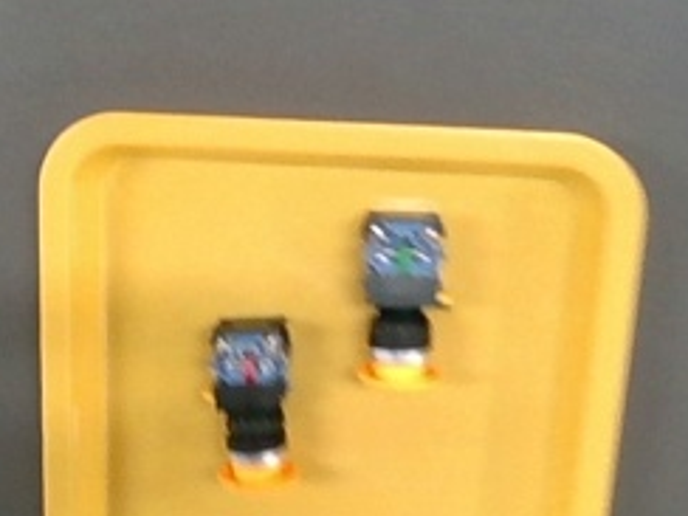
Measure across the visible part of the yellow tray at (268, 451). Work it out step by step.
True size ≈ 26.7 cm
Endpoints: (43, 439), (609, 471)
Size in pixels = √((609 - 43)² + (471 - 439)²) = 567 px
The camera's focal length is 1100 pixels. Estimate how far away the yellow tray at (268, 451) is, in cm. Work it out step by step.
Distance = focal length · true size / size in pixels = 1100 · 26.7 / 567 = 51.8 cm
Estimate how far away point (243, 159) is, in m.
0.507
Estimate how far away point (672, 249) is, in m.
0.496
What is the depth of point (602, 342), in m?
0.483
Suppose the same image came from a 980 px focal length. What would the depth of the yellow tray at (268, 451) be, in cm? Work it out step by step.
Distance = focal length · true size / size in pixels = 980 · 26.7 / 567 = 46.1 cm
